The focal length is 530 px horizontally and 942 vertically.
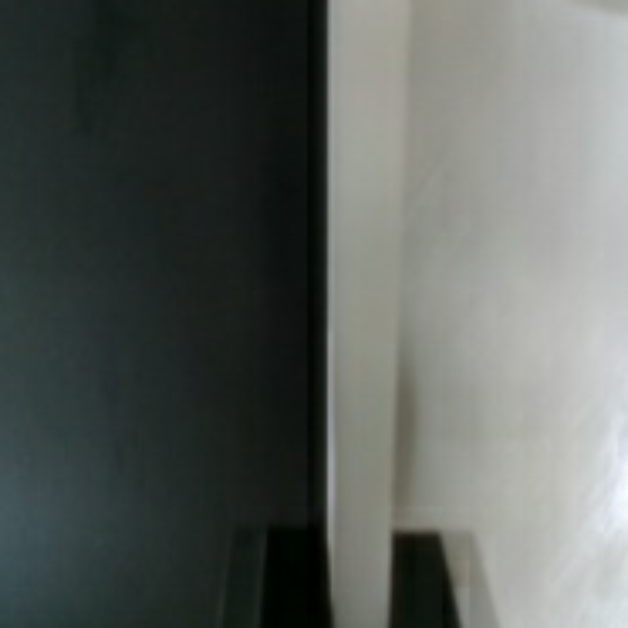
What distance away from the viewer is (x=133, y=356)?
0.303 ft

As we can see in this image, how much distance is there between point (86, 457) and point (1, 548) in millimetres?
22

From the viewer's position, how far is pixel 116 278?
8.9 centimetres

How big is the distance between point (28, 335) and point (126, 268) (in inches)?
0.77

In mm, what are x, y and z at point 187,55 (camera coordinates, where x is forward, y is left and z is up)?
(80, 19, 22)

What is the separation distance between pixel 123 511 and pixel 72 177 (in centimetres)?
3.7

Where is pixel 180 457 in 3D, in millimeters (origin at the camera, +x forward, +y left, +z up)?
(98, 24, -15)

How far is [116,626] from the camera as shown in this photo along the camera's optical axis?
0.353 feet

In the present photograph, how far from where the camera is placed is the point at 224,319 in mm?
91

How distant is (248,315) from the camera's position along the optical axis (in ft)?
0.30

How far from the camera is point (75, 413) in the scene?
0.10m

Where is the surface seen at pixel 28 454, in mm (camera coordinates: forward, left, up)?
(98, 52, -14)

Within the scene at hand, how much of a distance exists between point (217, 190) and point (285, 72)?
0.60 inches

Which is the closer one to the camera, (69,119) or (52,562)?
(69,119)

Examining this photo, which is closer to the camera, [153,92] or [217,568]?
[153,92]

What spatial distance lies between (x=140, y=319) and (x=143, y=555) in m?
0.03

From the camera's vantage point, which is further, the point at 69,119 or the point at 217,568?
the point at 217,568

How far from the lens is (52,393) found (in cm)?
9.5

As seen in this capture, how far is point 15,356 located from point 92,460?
0.02 metres

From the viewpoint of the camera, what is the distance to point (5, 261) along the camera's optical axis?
3.50 inches

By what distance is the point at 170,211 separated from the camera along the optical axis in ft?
0.28
